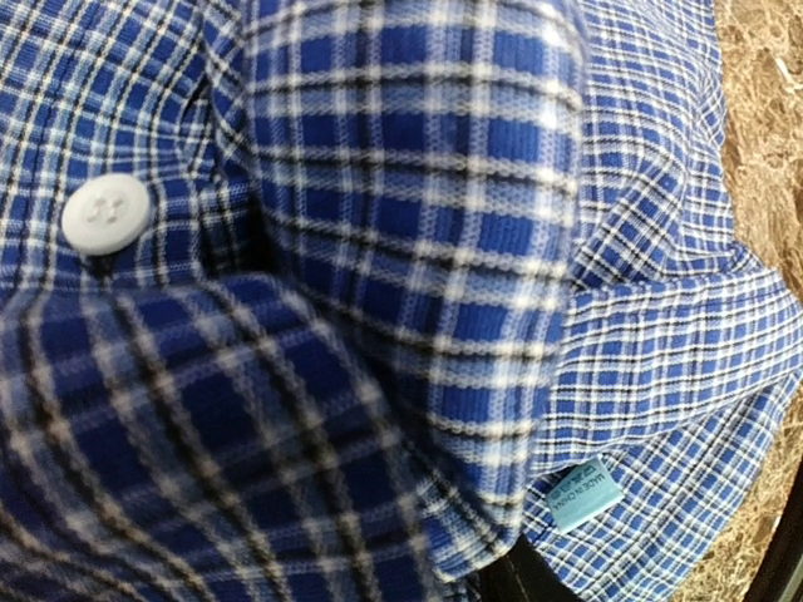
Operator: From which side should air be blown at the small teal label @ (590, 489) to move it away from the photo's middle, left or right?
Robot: left
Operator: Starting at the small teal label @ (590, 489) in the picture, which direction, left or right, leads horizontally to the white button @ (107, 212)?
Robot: left
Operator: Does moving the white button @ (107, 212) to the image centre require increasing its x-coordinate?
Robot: yes
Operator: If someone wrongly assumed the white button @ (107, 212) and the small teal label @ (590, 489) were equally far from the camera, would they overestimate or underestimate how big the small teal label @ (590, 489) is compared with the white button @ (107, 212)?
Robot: underestimate
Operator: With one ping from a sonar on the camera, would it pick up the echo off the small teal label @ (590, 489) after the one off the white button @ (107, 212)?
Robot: yes
